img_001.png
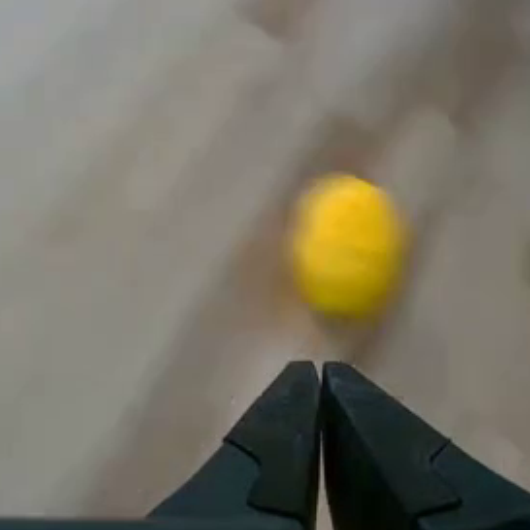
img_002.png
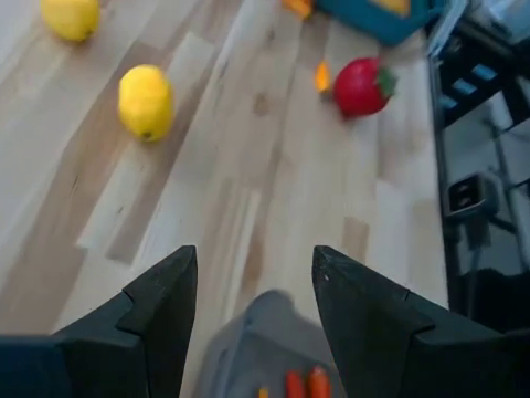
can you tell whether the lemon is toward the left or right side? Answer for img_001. right
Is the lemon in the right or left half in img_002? left
